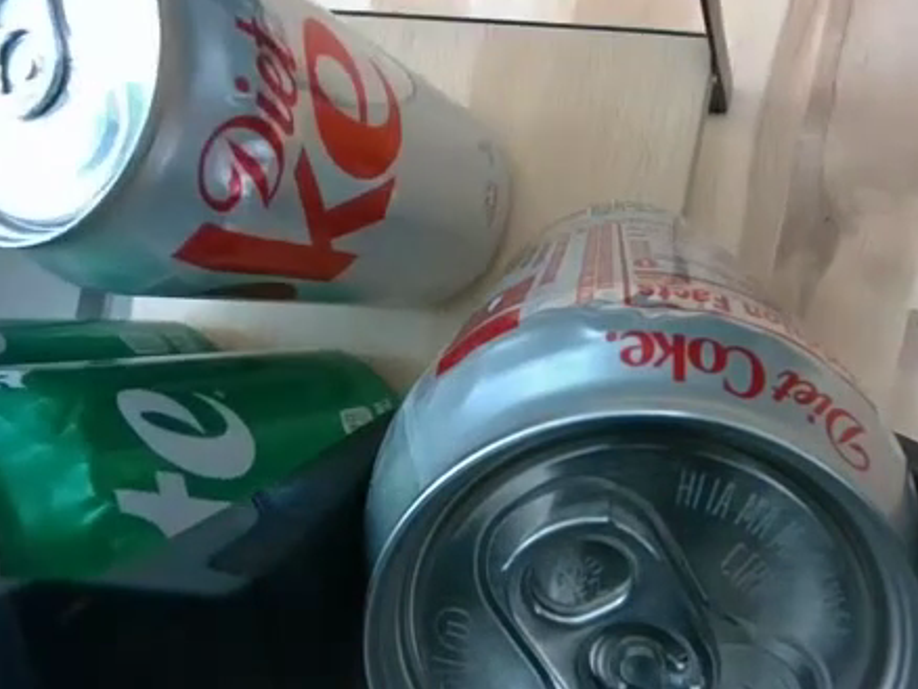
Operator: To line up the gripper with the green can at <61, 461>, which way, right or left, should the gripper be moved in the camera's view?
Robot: left
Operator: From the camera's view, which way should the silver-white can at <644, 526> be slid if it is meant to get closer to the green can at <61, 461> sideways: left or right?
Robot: left
